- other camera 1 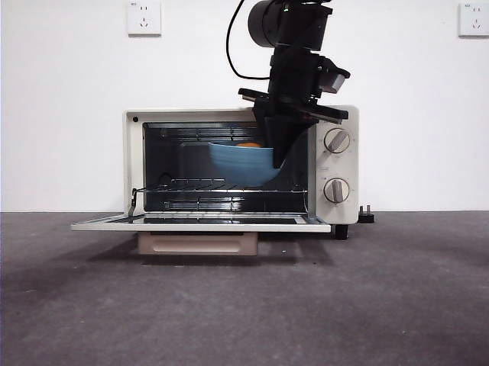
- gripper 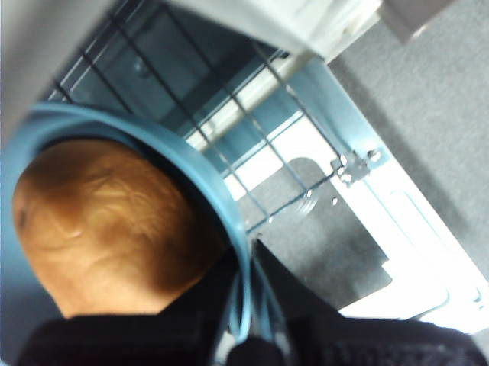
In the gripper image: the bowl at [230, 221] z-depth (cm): 10.6
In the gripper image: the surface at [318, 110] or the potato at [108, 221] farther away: surface at [318, 110]
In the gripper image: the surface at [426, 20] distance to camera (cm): 11.3
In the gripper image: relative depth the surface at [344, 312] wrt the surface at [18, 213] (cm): 9.7
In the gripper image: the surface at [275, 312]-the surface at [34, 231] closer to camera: surface at [275, 312]
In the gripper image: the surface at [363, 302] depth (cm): 20.2
